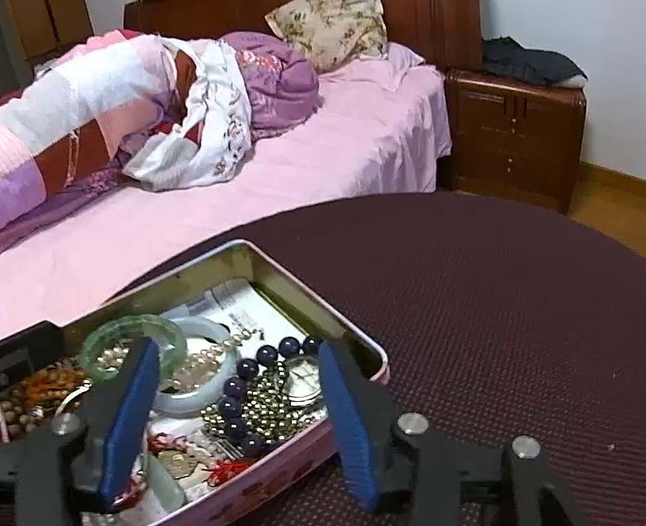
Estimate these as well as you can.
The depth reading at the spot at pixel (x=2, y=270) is 22.8 in.
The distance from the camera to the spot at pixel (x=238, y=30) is 64.1 in.
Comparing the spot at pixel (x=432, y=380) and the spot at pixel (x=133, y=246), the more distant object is the spot at pixel (x=133, y=246).
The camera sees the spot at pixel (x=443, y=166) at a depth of 58.4 in.
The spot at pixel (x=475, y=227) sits 13.7 in from the camera.
